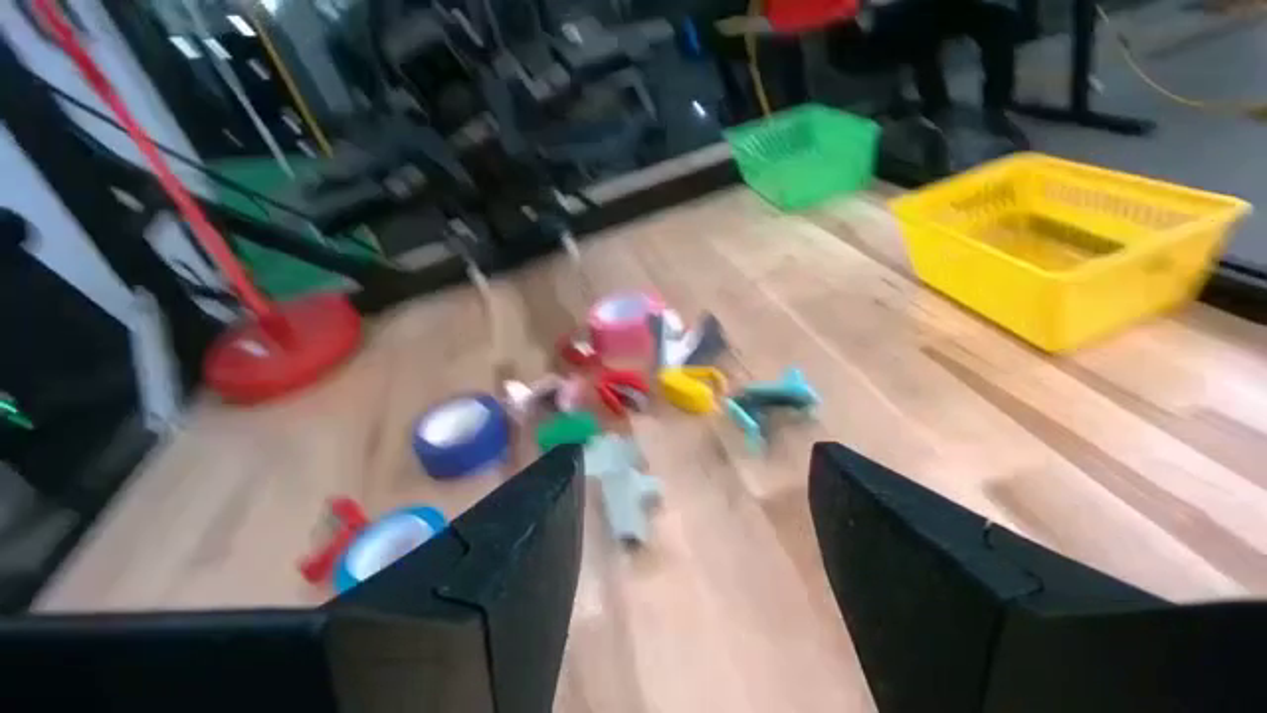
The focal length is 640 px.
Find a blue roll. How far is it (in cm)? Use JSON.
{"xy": [464, 426], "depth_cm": 41.2}
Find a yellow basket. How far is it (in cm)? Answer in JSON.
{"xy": [1072, 246], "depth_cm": 42.0}
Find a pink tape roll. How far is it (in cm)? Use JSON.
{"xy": [622, 337], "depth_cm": 47.6}
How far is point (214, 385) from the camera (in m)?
0.60
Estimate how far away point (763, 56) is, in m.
2.48
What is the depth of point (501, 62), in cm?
50.2
